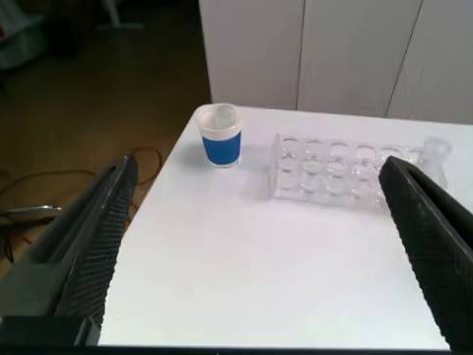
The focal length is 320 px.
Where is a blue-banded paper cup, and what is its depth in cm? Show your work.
Location: (218, 117)
Opposite edges: (214, 104), (231, 166)
Size in pixels = √((231 − 214)² + (166 − 104)²) = 64 px
Real size ≈ 10.9 cm
Distance from the camera = focal length × real size / size in pixels = 320 × 10.9 / 64 = 54.5 cm
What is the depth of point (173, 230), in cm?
48.0
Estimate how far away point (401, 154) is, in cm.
45.5
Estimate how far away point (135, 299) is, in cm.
40.9
